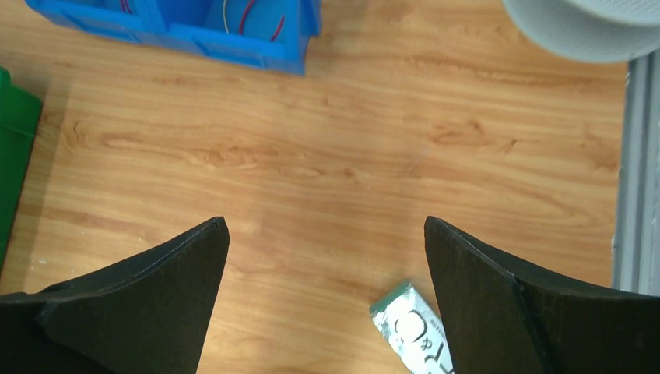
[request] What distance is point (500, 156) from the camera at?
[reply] Roughly 34.1 cm.
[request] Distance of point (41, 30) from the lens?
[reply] That's 41.6 cm.
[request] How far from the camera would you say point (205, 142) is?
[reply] Roughly 37.3 cm.
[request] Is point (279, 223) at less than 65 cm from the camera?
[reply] yes
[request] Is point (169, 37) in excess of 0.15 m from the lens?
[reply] yes
